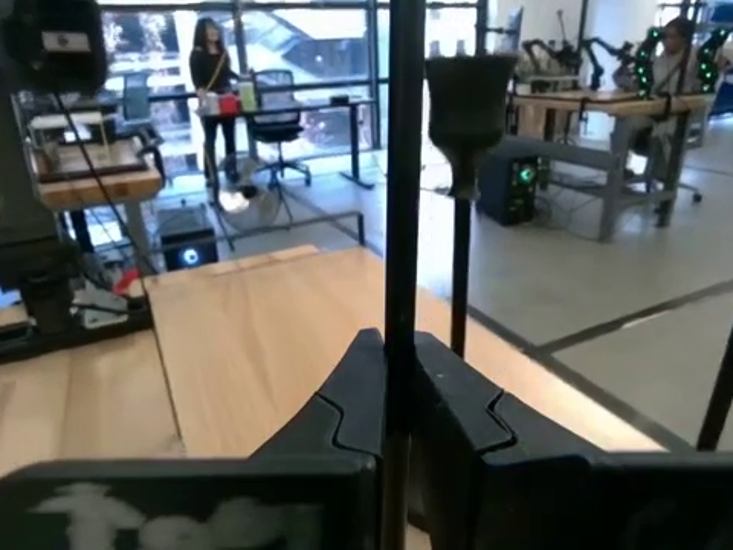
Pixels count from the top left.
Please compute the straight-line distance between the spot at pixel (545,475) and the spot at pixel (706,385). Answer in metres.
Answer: 2.172
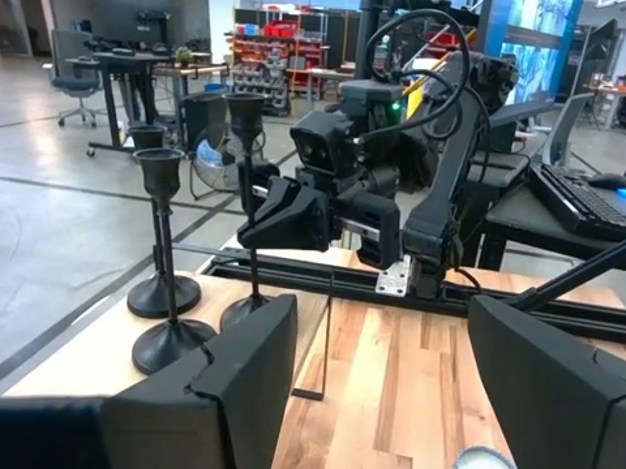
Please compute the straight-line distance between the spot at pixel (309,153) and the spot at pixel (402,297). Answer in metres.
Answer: 0.363
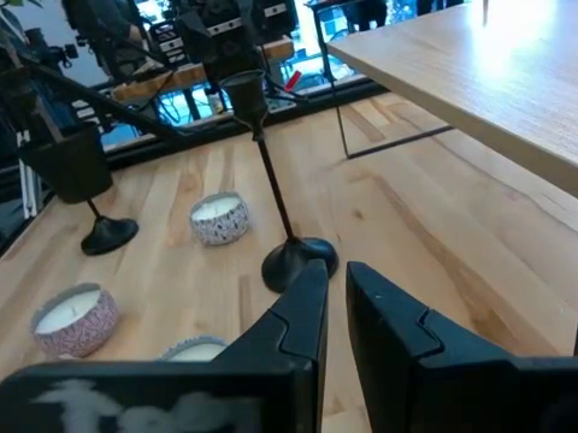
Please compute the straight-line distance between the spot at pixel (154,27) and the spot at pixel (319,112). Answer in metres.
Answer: 0.311
